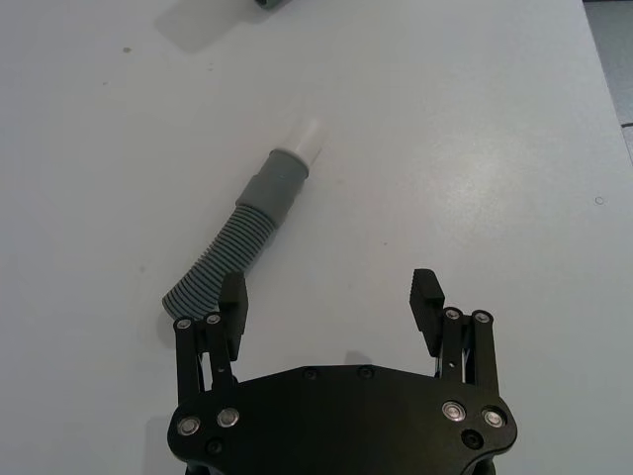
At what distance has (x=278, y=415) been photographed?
96 millimetres

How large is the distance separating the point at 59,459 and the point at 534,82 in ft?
1.161

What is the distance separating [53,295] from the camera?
18.3cm

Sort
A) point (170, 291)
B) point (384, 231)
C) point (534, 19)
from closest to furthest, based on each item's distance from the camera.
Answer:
point (170, 291) → point (384, 231) → point (534, 19)

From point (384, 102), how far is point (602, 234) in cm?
15.7

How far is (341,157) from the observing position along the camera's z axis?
0.790 ft

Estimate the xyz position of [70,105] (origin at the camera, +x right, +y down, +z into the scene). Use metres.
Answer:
(-0.154, -0.078, 0.240)

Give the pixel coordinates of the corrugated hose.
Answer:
(223,256)

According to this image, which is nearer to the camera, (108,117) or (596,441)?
(596,441)

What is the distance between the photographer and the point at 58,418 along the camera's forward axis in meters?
0.159

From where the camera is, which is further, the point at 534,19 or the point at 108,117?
the point at 534,19

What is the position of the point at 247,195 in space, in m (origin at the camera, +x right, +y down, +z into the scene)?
(-0.033, -0.017, 0.184)

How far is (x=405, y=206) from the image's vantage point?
8.97 inches

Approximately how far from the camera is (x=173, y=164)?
0.741 ft

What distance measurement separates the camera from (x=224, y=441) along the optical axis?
0.296ft

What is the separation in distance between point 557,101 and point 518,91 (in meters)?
0.027

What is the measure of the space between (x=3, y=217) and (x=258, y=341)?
148 millimetres

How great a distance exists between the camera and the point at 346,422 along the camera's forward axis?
0.093 metres
